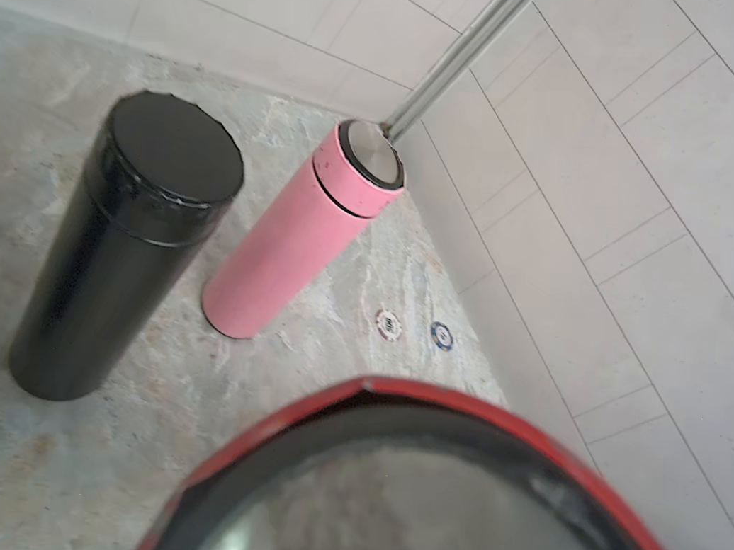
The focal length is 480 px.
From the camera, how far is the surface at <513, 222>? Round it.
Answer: 0.73 metres
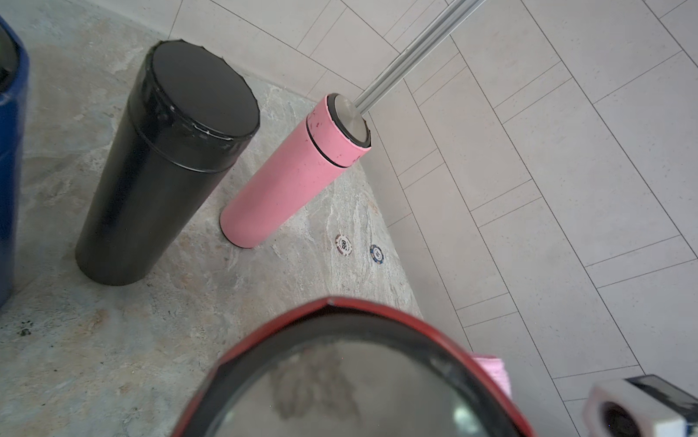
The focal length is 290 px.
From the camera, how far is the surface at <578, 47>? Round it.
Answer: 0.52 metres
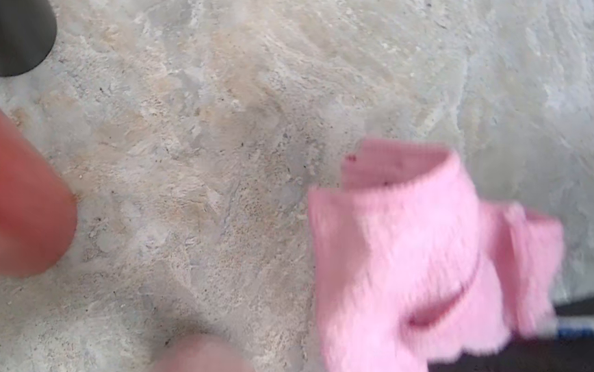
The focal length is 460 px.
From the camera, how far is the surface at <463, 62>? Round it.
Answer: 0.35 metres
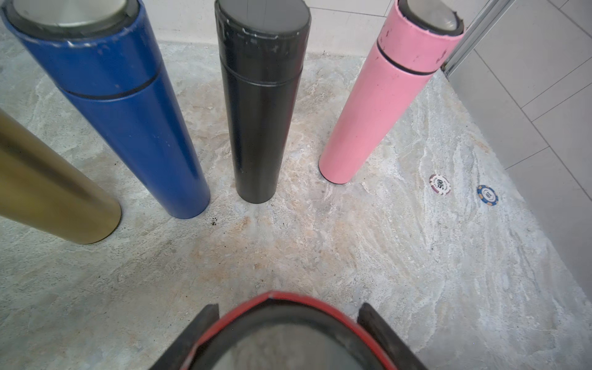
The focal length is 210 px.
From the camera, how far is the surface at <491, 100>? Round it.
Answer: 0.50 metres
